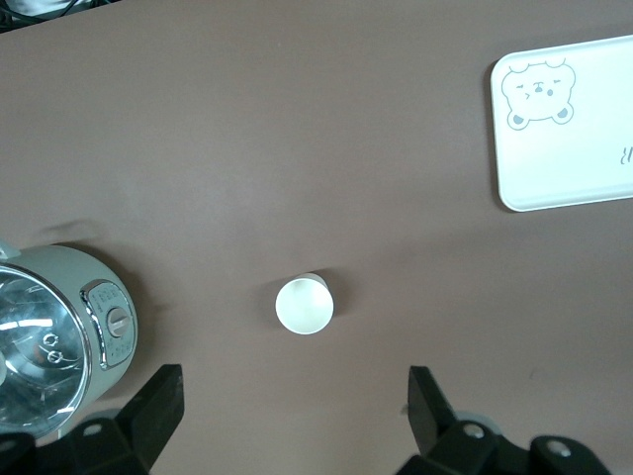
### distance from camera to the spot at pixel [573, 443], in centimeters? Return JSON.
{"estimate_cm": 9.8}

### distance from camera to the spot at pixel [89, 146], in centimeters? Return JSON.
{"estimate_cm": 57.6}

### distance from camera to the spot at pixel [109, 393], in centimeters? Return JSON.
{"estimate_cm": 62.7}

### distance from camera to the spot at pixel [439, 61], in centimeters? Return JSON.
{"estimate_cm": 54.2}

